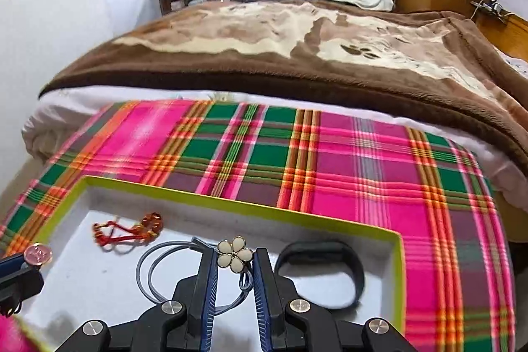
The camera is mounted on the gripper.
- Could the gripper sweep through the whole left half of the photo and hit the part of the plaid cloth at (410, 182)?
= no
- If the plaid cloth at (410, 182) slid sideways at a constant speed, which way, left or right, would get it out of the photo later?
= left
